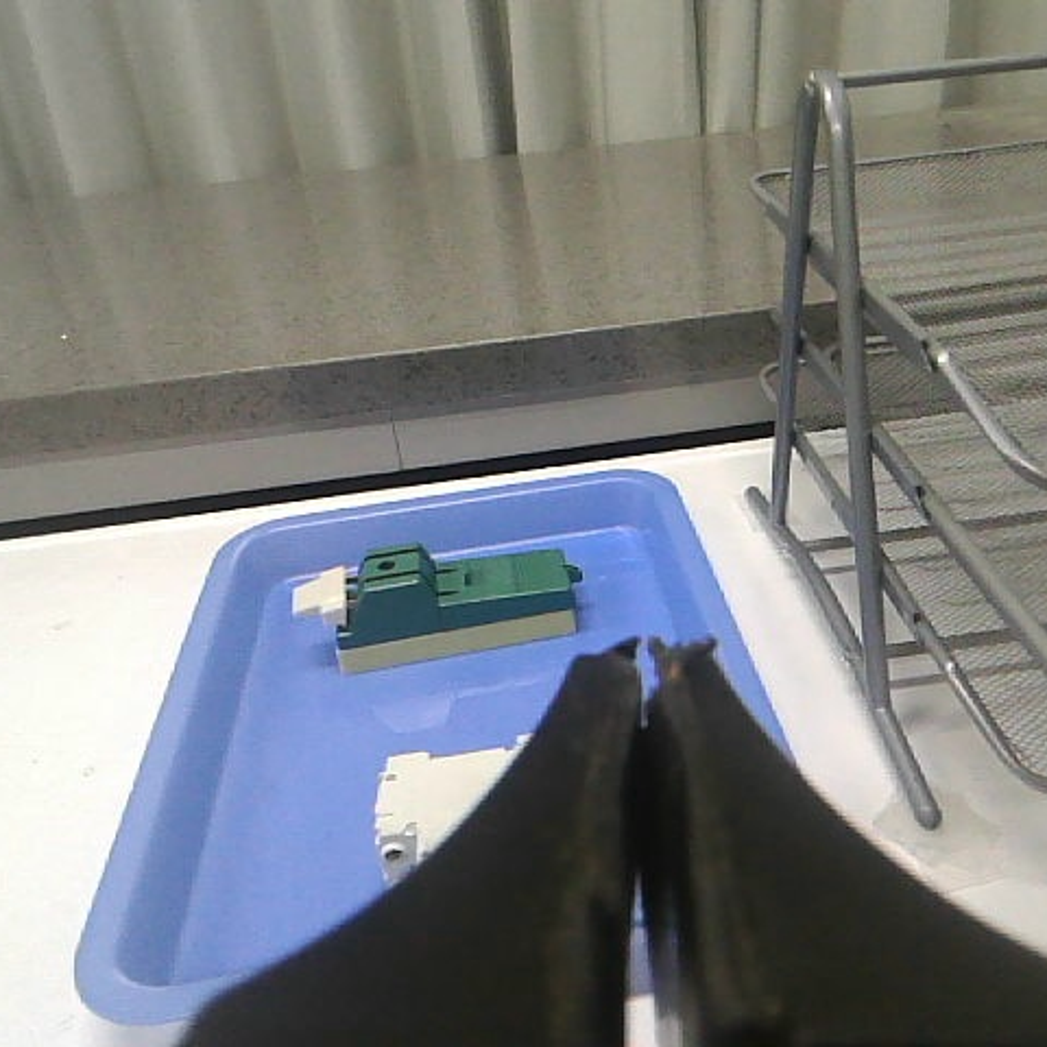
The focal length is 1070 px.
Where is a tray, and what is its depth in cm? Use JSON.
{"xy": [241, 851], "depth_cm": 43.9}
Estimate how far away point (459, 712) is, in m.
0.51
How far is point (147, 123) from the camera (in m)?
1.17
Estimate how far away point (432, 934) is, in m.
0.06
